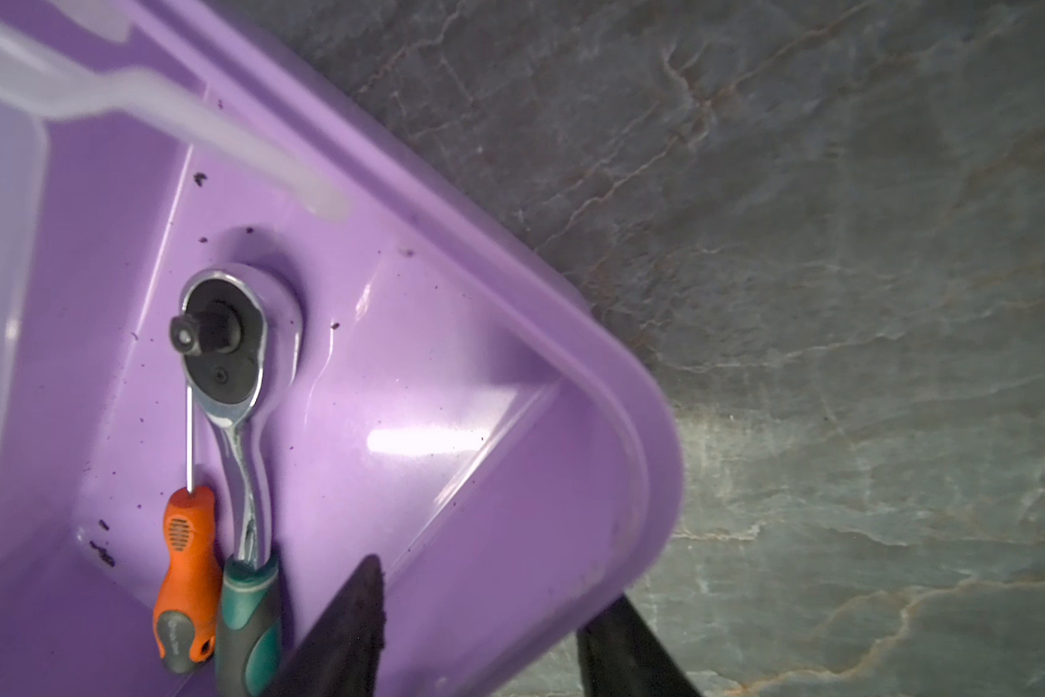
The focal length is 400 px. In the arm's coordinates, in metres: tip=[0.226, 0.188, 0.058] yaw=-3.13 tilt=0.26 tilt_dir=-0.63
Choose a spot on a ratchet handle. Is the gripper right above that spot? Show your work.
Ratchet handle: pixel (247, 657)
Going straight down, the gripper lands at: (500, 492)
Offset right in the image ≈ -0.102 m
Offset up in the image ≈ -0.084 m
Image right, in the arm's axes = (cos(yaw), sin(yaw)) = (cos(-3.13), sin(-3.13)) = (-1.000, -0.012)
Image up, in the arm's axes = (-sin(yaw), cos(yaw)) = (0.012, -1.000)
Move = offset right × image right + offset up × image up = -0.102 × (-1.000, -0.012) + (-0.084) × (0.012, -1.000) = (0.101, 0.085) m
Goal = tip + move = (0.226, 0.188) + (0.101, 0.085) = (0.327, 0.273) m
Distance to move = √(0.101² + 0.085²) = 0.132 m
Lined up (within 0.02 m)? 0.132 ≥ 0.02, so no
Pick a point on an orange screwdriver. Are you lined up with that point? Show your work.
Orange screwdriver: pixel (191, 587)
Going straight down, the gripper lands at: (500, 492)
Offset right in the image ≈ -0.124 m
Offset up in the image ≈ -0.057 m
Image right, in the arm's axes = (cos(yaw), sin(yaw)) = (cos(-3.13), sin(-3.13)) = (-1.000, -0.012)
Image up, in the arm's axes = (-sin(yaw), cos(yaw)) = (0.012, -1.000)
Move = offset right × image right + offset up × image up = -0.124 × (-1.000, -0.012) + (-0.057) × (0.012, -1.000) = (0.123, 0.058) m
Goal = tip + move = (0.226, 0.188) + (0.123, 0.058) = (0.349, 0.246) m
Distance to move = √(0.123² + 0.058²) = 0.136 m
Lined up (within 0.02 m)? 0.136 ≥ 0.02, so no
